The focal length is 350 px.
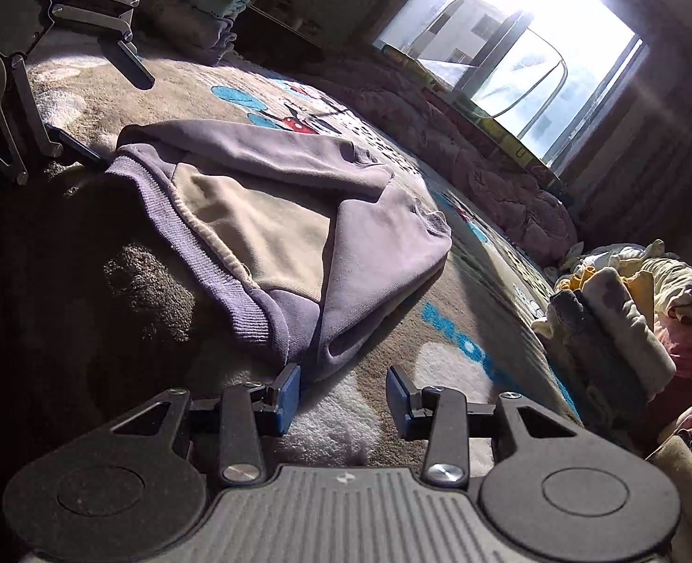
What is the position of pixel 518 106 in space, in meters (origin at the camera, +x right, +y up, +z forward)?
(0.916, 0.936, 1.514)

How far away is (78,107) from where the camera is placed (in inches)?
7.22

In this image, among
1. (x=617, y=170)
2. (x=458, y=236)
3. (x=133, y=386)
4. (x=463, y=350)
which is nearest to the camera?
(x=133, y=386)

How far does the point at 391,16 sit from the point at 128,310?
2182 mm

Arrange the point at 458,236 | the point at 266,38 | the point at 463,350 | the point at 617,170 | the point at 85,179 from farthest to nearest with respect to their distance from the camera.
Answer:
the point at 266,38 > the point at 617,170 > the point at 458,236 > the point at 463,350 > the point at 85,179

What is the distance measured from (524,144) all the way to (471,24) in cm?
78.9

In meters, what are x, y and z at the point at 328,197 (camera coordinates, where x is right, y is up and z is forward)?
(-0.015, 0.074, 0.297)

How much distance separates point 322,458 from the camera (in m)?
0.133

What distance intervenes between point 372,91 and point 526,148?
864 millimetres

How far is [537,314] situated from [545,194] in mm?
1202

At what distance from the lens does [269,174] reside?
10.19 inches

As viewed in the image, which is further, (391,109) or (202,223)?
(391,109)

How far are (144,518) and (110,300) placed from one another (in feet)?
0.421

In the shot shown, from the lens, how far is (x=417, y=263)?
0.922 ft

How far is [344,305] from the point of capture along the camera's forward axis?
188 millimetres

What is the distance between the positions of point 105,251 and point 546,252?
155.8 centimetres

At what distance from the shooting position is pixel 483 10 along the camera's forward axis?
1.447 meters

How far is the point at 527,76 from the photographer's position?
4.796 ft

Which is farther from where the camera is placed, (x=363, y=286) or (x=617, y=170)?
(x=617, y=170)

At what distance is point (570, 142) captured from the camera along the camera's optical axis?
1550 millimetres

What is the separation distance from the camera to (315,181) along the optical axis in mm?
282

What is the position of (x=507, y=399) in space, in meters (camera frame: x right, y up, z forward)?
(0.044, -0.032, 0.083)
